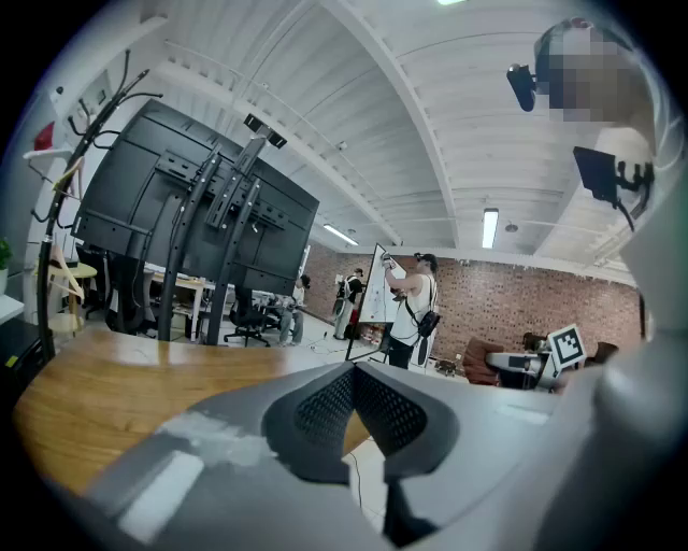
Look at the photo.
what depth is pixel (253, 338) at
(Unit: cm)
220 cm
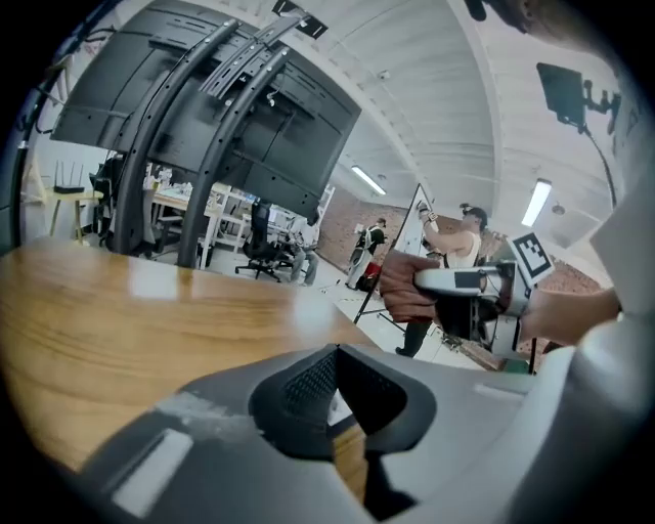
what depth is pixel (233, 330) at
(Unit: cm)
24 cm
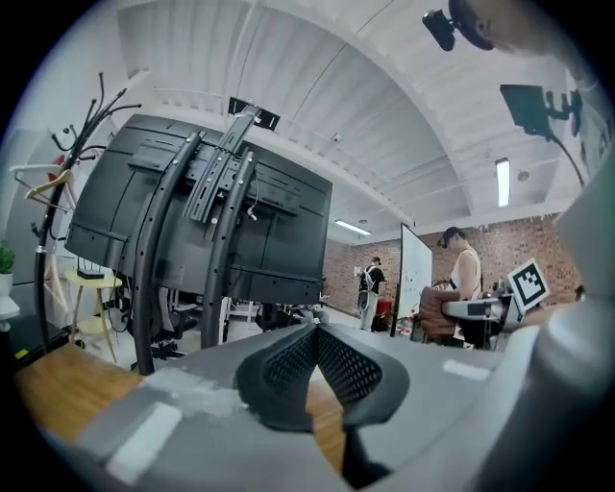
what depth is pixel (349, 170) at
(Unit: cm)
212 cm
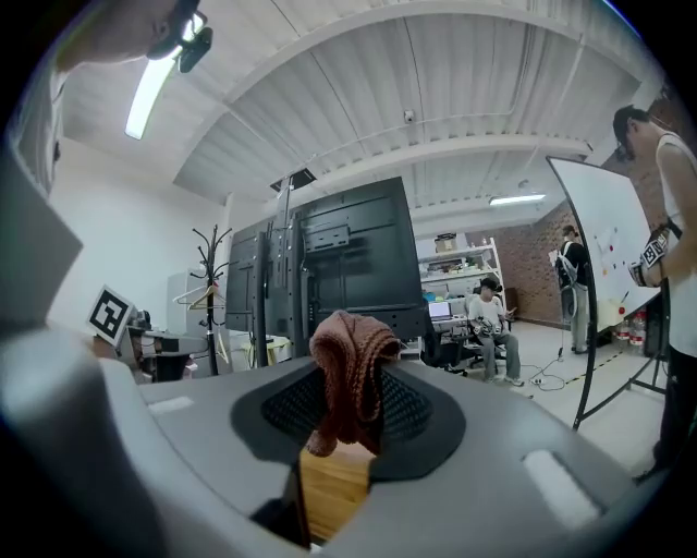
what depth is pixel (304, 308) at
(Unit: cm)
65 cm
